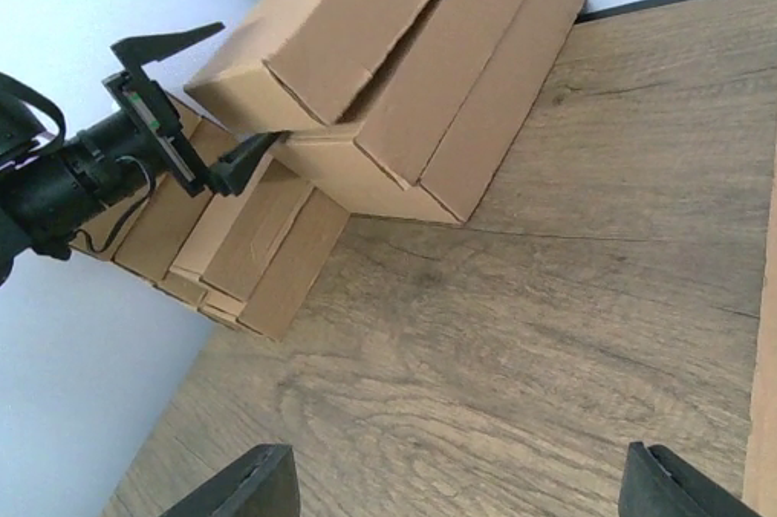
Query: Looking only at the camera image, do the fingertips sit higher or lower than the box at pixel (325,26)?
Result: Lower.
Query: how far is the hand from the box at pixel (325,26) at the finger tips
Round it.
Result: 39 cm.
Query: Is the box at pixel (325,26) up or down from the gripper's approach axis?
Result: Up.
